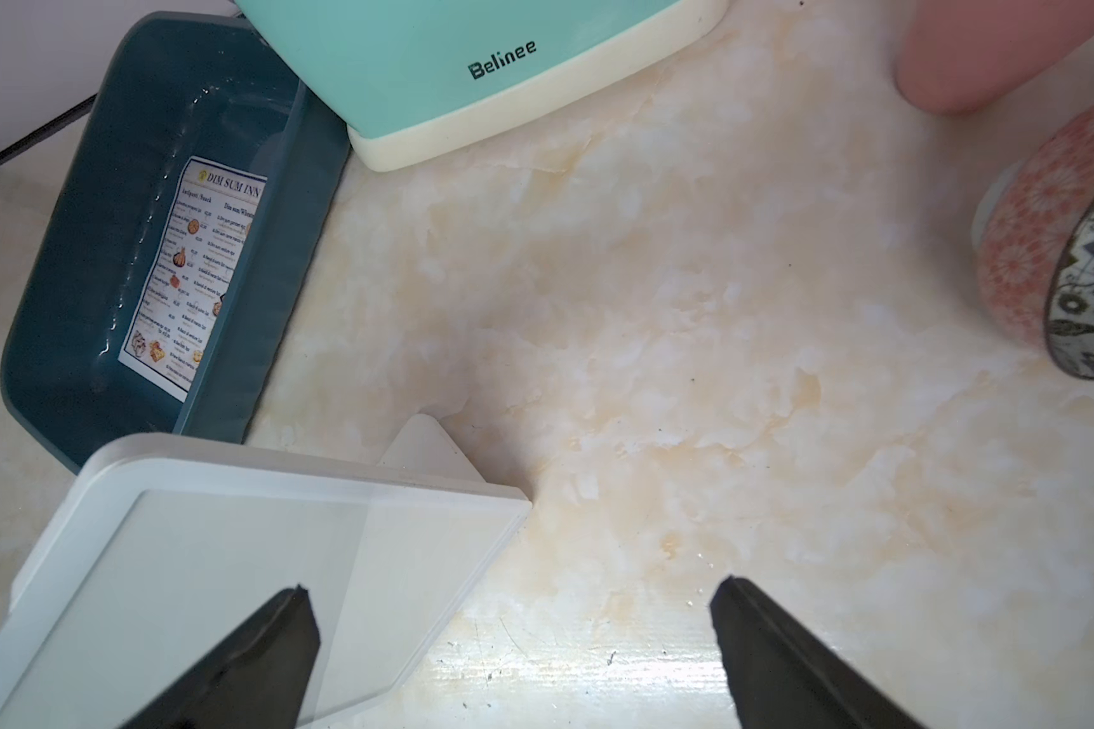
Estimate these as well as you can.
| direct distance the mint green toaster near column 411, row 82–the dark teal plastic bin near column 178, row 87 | 31.3 cm |
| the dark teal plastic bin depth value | 41.9 cm |
